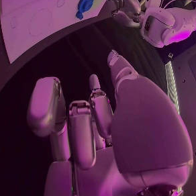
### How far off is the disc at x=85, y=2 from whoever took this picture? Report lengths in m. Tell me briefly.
In camera coordinates, the disc at x=85, y=2 has a depth of 0.225 m.

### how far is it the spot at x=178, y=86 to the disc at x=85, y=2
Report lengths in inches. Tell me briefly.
The estimated distance from the disc at x=85, y=2 to the spot at x=178, y=86 is 92.0 in.

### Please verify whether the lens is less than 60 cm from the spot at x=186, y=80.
nope

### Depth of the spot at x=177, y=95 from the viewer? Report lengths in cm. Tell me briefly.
The distance between the lens and the spot at x=177, y=95 is 149.6 cm.

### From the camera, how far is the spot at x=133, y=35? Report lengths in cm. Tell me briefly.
Along the camera's viewing axis, the spot at x=133, y=35 is 137.1 cm out.

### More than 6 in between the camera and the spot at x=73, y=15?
yep

